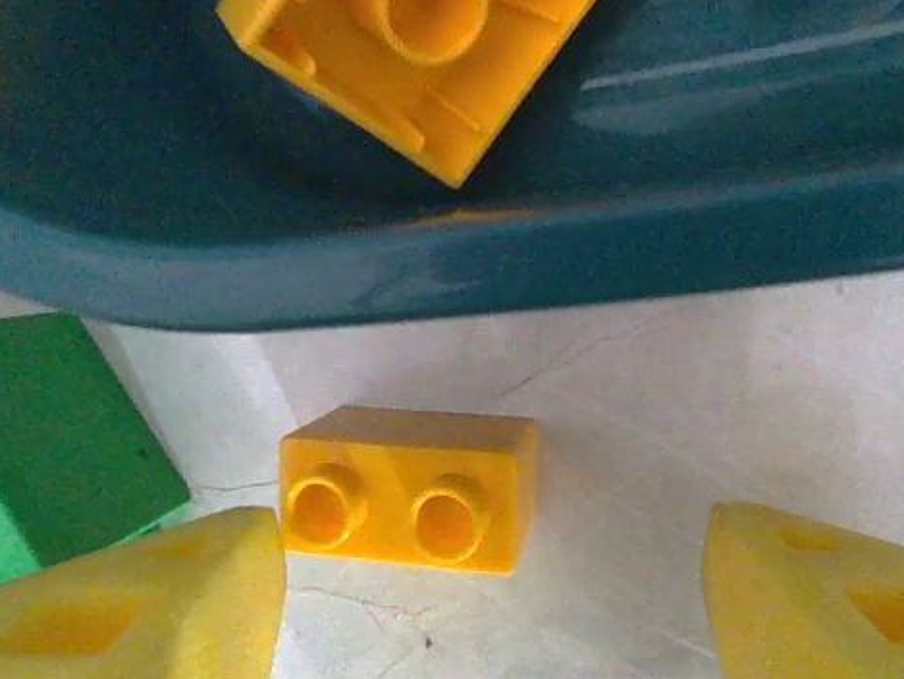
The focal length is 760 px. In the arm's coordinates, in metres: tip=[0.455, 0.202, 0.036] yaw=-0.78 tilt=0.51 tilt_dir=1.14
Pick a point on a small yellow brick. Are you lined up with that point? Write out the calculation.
Small yellow brick: pixel (411, 488)
Where the gripper would land: (491, 543)
Offset right in the picture ≈ -0.010 m
Offset up in the picture ≈ 0.006 m
Picture right, in the arm's axes = (cos(yaw), sin(yaw)) = (cos(-0.78), sin(-0.78)) = (0.711, -0.703)
Picture up, in the arm's axes = (-sin(yaw), cos(yaw)) = (0.703, 0.711)
Move = offset right × picture right + offset up × picture up = -0.010 × (0.711, -0.703) + 0.006 × (0.703, 0.711) = (-0.003, 0.011) m
Goal = tip + move = (0.455, 0.202) + (-0.003, 0.011) = (0.452, 0.213) m
Distance to move = √((-0.003)² + 0.011²) = 0.011 m
Lined up (within 0.02 m)? 0.011 < 0.02, so yes
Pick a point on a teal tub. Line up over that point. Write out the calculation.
Teal tub: pixel (642, 218)
Where the gripper would land: (491, 543)
Offset right in the picture ≈ 0.019 m
Offset up in the picture ≈ 0.035 m
Picture right, in the arm's axes = (cos(yaw), sin(yaw)) = (cos(-0.78), sin(-0.78)) = (0.711, -0.703)
Picture up, in the arm's axes = (-sin(yaw), cos(yaw)) = (0.703, 0.711)
Move = offset right × picture right + offset up × picture up = 0.019 × (0.711, -0.703) + 0.035 × (0.703, 0.711) = (0.038, 0.012) m
Goal = tip + move = (0.455, 0.202) + (0.038, 0.012) = (0.493, 0.214) m
Distance to move = √(0.038² + 0.012²) = 0.040 m
Lined up already (within 0.02 m)? 0.040 ≥ 0.02, so no
